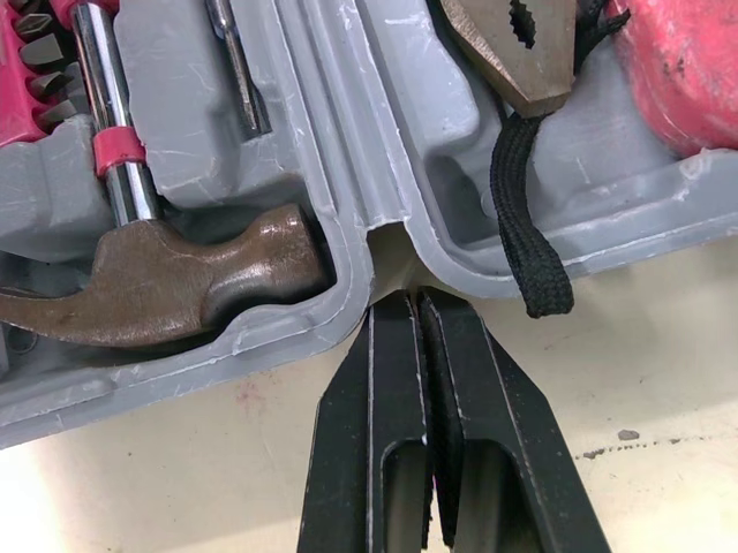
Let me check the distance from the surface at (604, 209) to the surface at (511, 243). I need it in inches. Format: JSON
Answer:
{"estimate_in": 0.9}
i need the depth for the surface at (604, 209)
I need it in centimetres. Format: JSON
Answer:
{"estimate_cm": 8.4}
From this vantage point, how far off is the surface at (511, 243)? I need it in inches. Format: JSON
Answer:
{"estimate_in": 3.1}
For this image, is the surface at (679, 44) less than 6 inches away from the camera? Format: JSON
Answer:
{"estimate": true}
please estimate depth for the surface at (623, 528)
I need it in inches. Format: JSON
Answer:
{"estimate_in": 3.7}
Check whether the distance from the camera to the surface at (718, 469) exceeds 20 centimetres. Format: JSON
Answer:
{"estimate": false}
